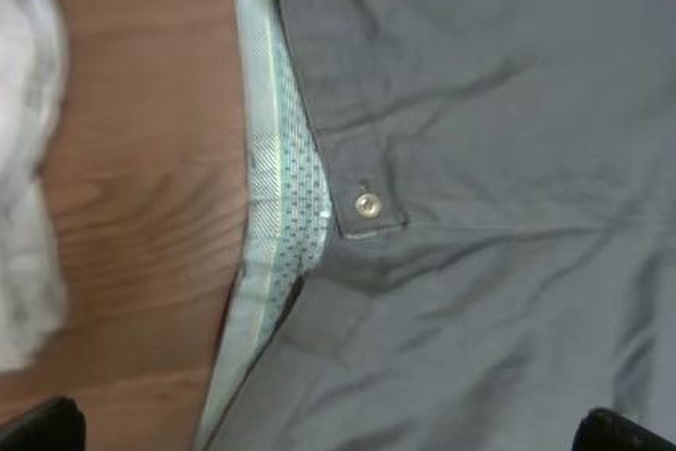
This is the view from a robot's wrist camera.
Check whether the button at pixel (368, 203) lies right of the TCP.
yes
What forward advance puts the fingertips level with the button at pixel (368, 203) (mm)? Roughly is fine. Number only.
247
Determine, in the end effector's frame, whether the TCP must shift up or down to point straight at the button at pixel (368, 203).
down
